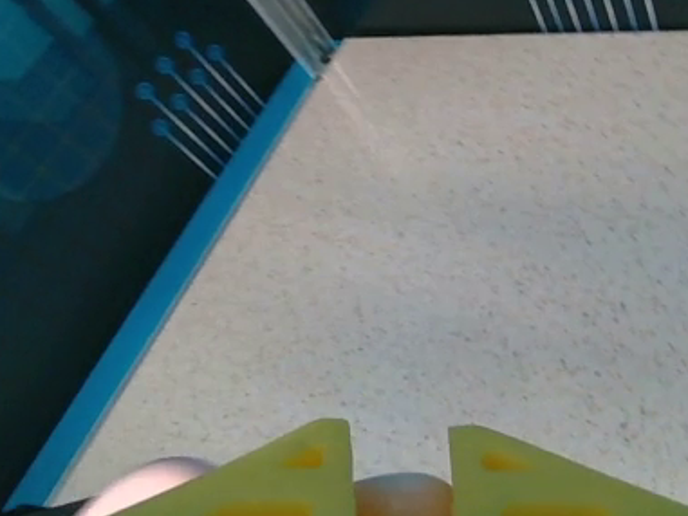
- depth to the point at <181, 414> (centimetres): 66
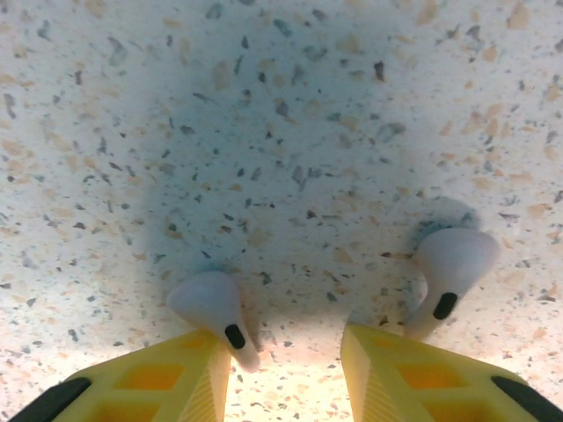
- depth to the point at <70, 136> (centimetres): 7
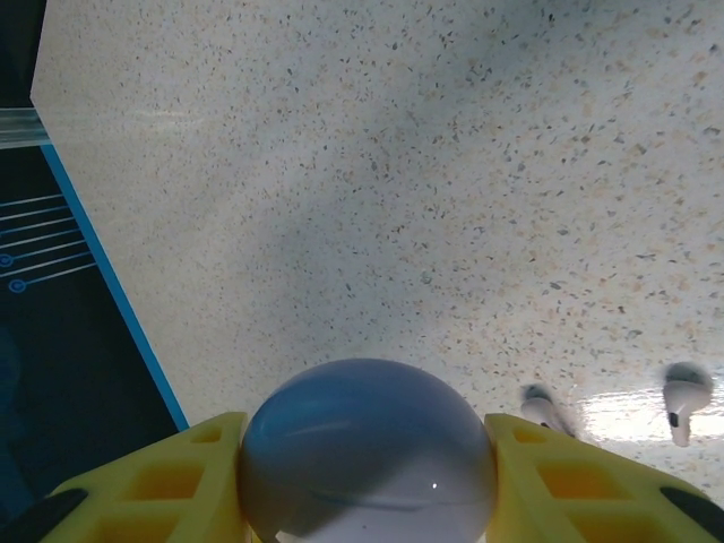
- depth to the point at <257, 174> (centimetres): 33
